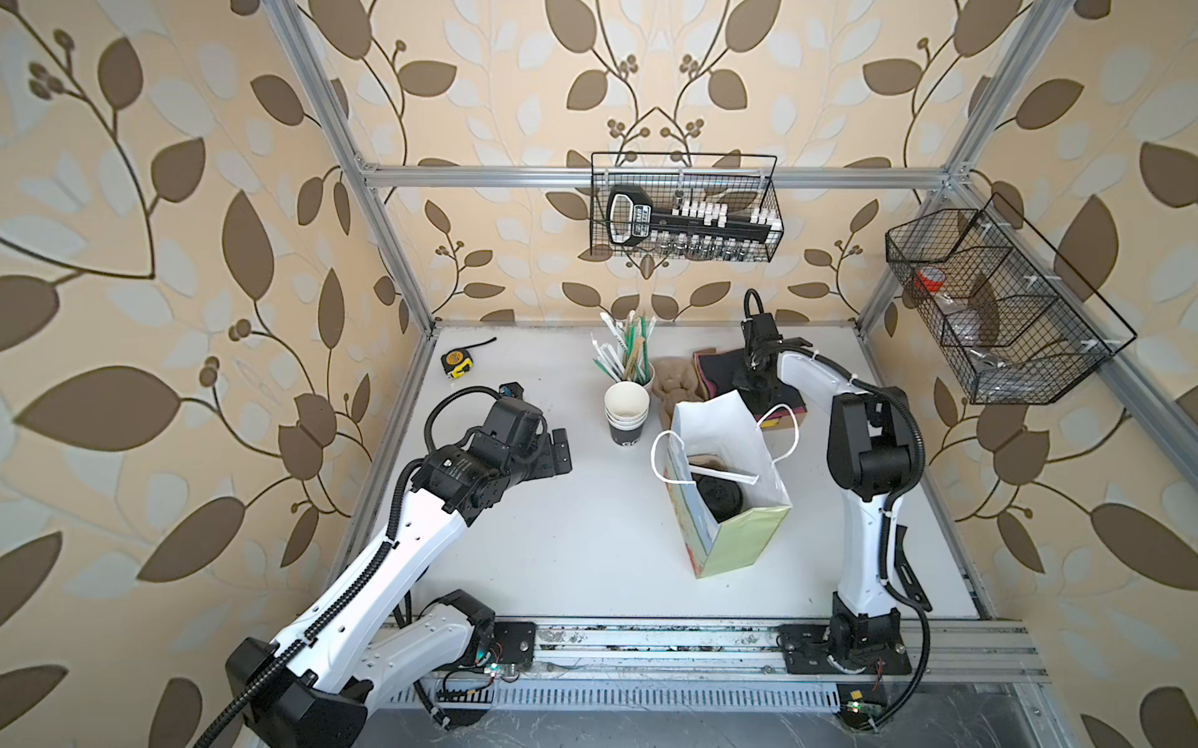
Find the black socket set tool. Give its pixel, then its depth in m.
(632, 219), 0.858 m
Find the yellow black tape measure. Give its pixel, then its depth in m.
(455, 363), 1.110 m
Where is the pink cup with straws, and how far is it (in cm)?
(631, 361), 93.4 cm
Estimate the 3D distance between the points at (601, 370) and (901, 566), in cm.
65.8
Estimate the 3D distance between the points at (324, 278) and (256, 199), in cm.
19.0
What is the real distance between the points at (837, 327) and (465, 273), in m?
0.98
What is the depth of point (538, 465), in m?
0.68
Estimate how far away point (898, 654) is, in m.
0.75
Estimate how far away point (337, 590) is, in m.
0.43
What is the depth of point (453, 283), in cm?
117.3
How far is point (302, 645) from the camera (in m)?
0.39
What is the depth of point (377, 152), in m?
0.92
